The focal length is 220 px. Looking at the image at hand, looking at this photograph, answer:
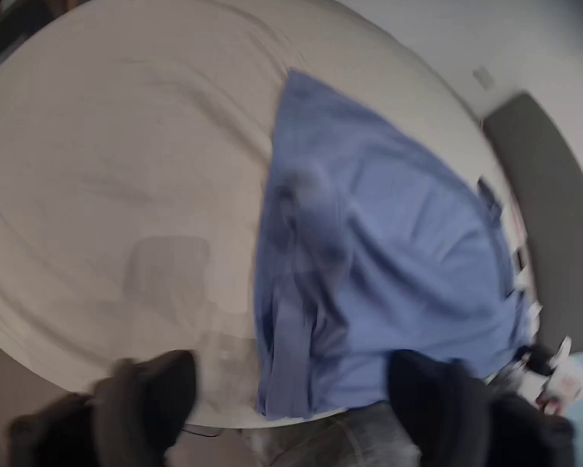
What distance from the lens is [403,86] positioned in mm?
380

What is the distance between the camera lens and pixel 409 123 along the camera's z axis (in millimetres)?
302

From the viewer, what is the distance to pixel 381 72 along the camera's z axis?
34.9cm

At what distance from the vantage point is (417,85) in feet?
1.506
